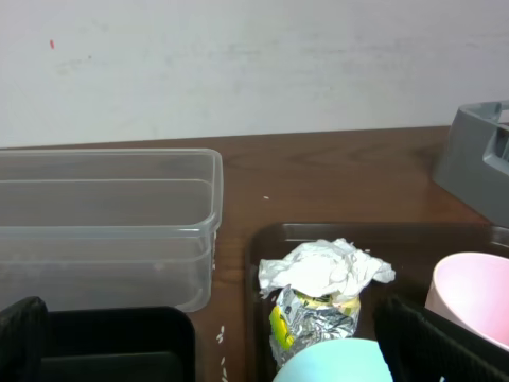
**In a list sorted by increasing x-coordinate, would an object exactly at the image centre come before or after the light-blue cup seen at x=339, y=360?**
Before.

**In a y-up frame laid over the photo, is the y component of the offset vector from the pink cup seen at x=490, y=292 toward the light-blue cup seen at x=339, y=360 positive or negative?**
Negative.

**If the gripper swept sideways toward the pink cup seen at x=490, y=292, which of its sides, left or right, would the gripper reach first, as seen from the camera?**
Left.

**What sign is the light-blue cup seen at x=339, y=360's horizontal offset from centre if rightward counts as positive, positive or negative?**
Positive.

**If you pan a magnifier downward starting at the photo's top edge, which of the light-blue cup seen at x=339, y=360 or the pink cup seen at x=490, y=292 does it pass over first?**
The pink cup.

